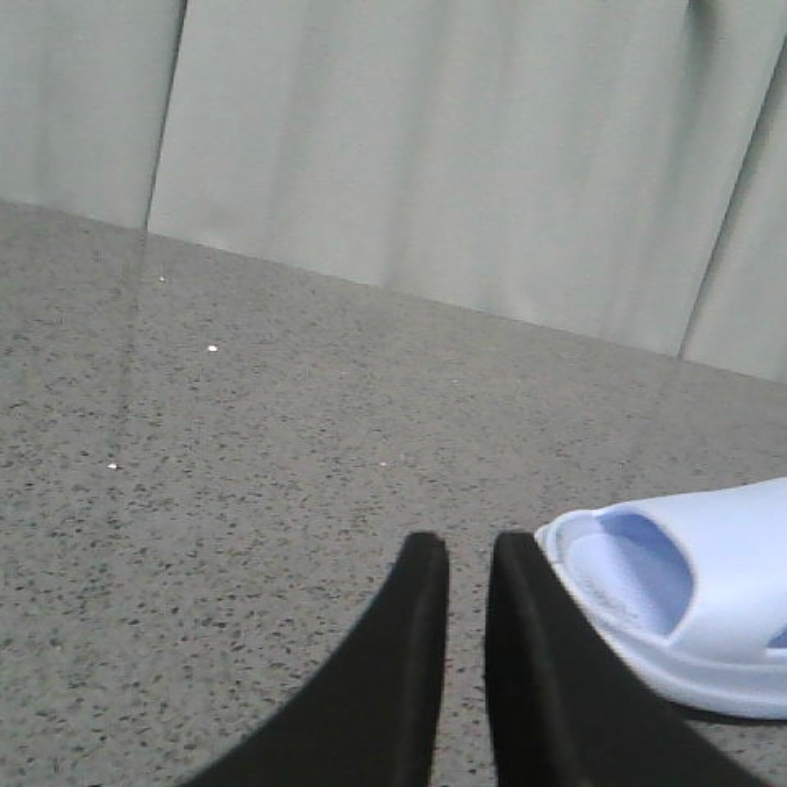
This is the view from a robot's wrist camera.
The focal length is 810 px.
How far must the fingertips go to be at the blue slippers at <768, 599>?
roughly 20 centimetres

